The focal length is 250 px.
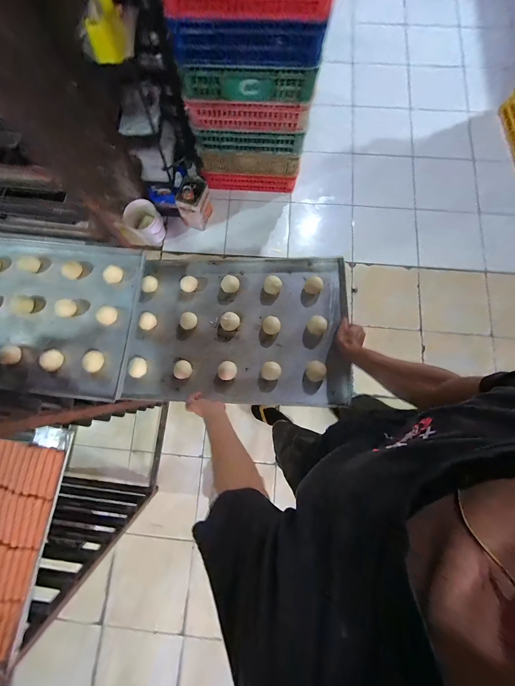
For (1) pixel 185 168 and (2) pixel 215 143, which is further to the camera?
(1) pixel 185 168

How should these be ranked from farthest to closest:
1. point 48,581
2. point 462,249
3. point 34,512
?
point 462,249
point 48,581
point 34,512

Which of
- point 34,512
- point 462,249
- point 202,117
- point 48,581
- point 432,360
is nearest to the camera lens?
point 34,512

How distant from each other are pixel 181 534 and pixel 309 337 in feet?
4.30

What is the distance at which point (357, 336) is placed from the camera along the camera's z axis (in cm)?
68.3

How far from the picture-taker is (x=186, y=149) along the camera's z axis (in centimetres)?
147.9

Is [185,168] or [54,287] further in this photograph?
[185,168]

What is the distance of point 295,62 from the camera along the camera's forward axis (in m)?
0.97

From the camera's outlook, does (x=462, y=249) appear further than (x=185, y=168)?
Yes

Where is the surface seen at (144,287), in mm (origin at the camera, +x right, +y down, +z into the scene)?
(-368, -181, 769)

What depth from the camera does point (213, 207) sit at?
1569mm

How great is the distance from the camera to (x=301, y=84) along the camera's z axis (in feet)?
3.46

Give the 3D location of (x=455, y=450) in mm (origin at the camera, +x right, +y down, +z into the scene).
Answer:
(146, 78, 197)

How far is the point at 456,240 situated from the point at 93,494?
8.818 feet

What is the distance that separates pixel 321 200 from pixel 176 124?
1004 millimetres

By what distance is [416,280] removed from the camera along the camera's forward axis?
1.59 m

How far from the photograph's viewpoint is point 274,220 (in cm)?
153.0

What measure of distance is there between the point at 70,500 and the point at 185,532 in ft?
1.97

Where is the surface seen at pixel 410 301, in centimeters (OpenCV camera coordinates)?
(92.9, -26.3, 158.1)

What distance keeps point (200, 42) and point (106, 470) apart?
6.627ft

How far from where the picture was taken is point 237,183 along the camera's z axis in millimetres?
1602

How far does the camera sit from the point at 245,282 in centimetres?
79.9

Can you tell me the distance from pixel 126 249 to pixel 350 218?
151.3 centimetres
